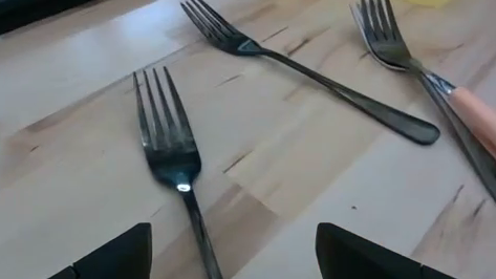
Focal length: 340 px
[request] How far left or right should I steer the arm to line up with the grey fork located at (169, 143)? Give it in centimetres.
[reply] left: 2.8
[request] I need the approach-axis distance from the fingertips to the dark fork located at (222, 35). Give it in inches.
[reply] 6.0
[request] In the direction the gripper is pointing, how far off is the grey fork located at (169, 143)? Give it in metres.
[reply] 0.070
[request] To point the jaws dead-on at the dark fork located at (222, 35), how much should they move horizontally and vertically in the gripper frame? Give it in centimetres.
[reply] right: 0.2; up: 6.9
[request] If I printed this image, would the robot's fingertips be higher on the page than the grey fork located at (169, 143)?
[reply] no
